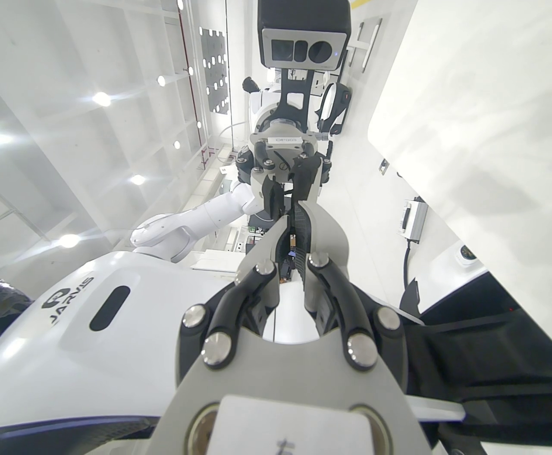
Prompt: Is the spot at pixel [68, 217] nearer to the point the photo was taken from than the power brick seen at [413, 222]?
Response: no

